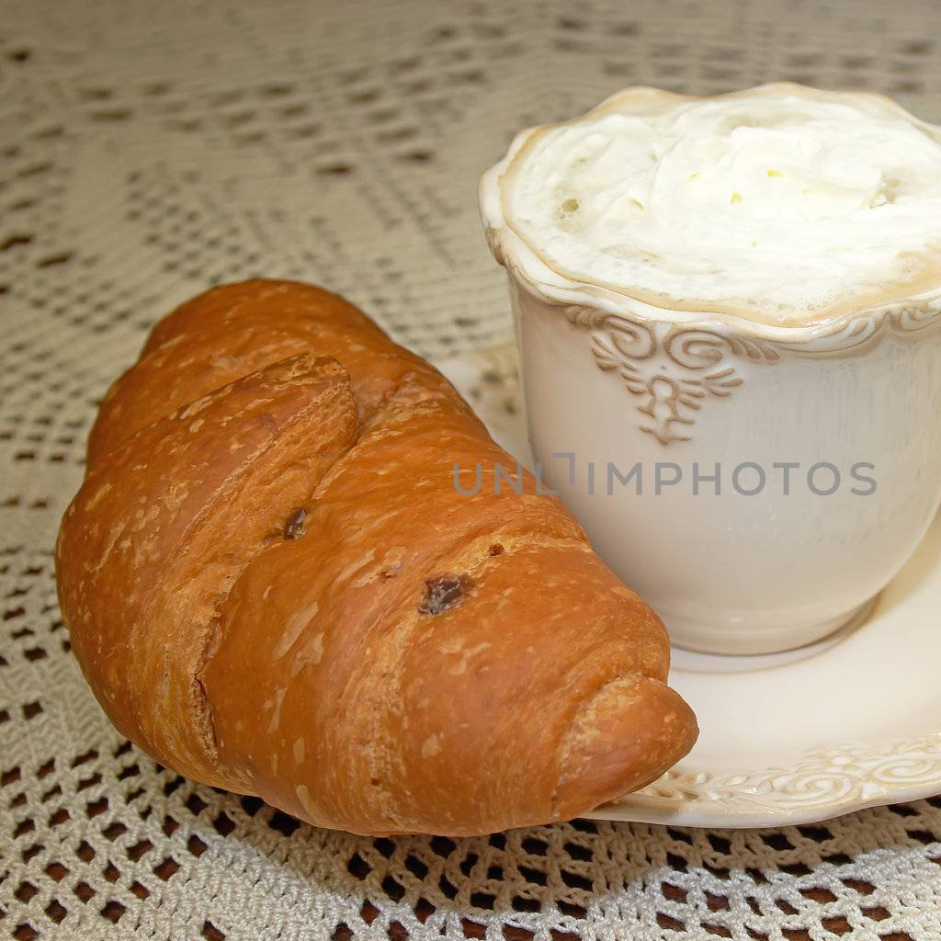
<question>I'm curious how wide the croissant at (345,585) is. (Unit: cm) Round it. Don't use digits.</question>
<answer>seven centimetres</answer>
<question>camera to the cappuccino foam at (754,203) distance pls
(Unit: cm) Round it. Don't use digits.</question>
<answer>thirty-eight centimetres</answer>
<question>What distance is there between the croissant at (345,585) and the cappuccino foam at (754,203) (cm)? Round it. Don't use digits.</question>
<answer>ten centimetres</answer>
